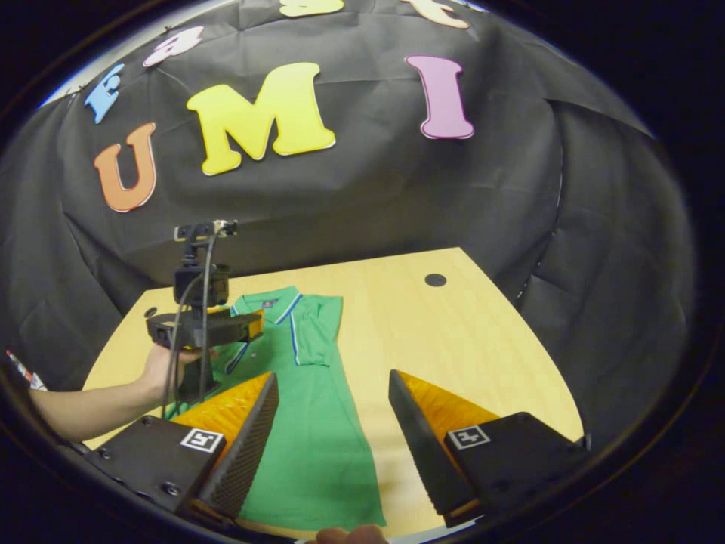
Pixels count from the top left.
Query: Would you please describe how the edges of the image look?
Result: Dark and rounded, with fisheye distortion.
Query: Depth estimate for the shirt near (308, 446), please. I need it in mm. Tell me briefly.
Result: The camera is 256 mm from the shirt near (308, 446).
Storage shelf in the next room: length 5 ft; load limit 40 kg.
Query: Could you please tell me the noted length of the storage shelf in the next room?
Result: 5 ft
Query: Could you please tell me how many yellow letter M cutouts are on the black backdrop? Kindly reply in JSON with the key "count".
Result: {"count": 1}
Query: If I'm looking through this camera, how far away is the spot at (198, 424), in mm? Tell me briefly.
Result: 68 mm, roughly.
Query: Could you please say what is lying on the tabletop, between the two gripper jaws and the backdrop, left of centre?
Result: It is a green short-sleeved collared shirt.
